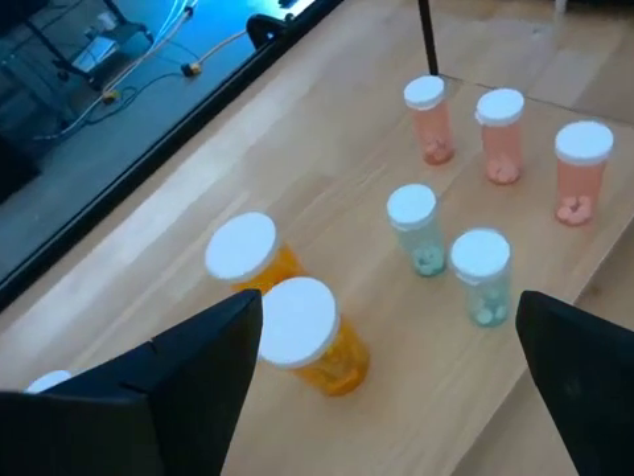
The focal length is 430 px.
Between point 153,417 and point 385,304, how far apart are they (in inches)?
8.43

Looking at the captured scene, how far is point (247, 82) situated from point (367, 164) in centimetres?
30.4

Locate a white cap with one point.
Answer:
(49, 384)

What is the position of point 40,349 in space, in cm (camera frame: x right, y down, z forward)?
(-26.6, 10.8, 42.9)

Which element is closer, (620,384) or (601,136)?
(620,384)

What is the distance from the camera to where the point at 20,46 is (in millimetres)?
2873

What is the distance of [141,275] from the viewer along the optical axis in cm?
43.7

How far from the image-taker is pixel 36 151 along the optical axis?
2.719 m

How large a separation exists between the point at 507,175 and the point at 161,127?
231.3 cm

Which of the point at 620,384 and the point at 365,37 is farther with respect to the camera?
the point at 365,37

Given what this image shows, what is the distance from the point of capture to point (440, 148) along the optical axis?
30.6cm

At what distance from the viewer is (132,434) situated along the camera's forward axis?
0.059 m

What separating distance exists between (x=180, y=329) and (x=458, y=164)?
268 mm

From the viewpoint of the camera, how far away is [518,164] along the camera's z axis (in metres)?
0.274

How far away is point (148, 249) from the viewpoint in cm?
45.8

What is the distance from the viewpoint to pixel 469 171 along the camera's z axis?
0.300 m

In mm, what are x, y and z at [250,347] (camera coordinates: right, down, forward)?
(-15, 25, 100)

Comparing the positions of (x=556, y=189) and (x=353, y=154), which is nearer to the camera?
(x=556, y=189)
